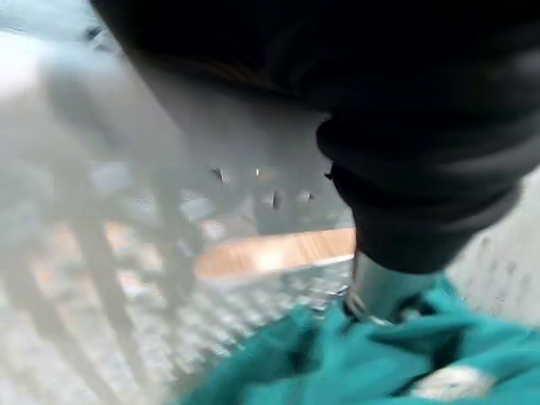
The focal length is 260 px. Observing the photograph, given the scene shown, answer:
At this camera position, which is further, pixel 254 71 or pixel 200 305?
pixel 200 305

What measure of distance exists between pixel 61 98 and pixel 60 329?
56 mm

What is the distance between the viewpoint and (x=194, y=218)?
4.23 inches

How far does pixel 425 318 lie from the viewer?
0.101m

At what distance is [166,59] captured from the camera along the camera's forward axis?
61 millimetres

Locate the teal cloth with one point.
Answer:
[337,364]

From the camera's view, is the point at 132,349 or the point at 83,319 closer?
the point at 83,319

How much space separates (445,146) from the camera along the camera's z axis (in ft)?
0.199

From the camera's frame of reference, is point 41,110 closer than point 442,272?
Yes

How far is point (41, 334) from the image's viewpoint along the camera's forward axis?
6.2 cm

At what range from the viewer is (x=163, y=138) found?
8.4cm

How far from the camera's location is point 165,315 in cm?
10.3

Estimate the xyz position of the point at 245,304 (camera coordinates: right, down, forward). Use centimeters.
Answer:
(-1.3, 3.7, 11.4)

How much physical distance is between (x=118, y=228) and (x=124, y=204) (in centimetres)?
1.1

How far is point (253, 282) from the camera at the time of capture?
118mm

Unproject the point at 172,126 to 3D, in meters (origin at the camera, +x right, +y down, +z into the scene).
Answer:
(-0.033, -0.029, 0.085)

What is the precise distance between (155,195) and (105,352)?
0.057m
